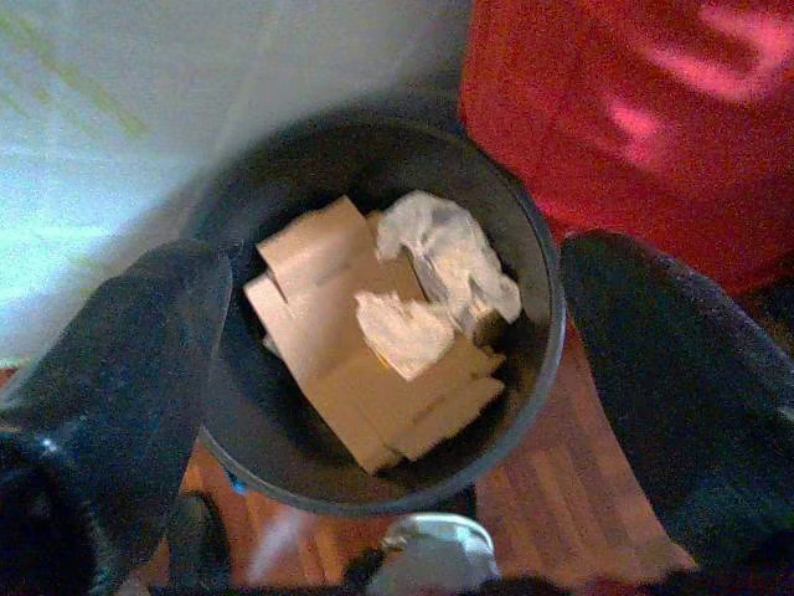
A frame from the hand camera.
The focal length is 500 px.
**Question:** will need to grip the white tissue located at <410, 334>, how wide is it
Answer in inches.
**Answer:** 3.7 in

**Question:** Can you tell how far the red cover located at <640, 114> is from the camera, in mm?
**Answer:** 248 mm

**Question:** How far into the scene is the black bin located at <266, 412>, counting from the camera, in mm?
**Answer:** 463 mm

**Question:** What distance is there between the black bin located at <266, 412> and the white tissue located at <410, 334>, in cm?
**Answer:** 15.8 cm

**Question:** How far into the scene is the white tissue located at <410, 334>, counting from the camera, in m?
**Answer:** 0.512 m

